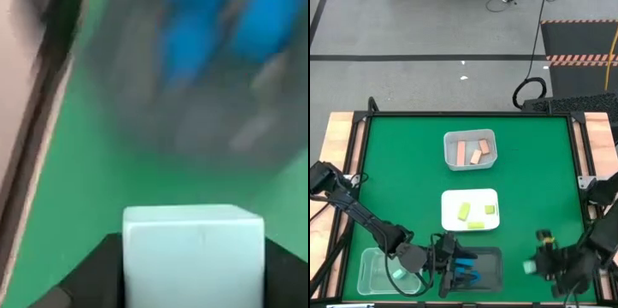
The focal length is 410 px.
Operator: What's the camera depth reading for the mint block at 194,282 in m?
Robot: Maybe 0.079 m.
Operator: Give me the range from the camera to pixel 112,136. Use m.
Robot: Looks like 0.258 m.
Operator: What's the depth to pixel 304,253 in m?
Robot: It's 0.226 m away.
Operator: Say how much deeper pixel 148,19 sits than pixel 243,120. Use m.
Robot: The gap is 0.077 m.
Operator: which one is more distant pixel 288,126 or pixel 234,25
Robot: Probably pixel 234,25.
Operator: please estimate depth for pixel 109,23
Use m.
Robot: 0.254 m, roughly.
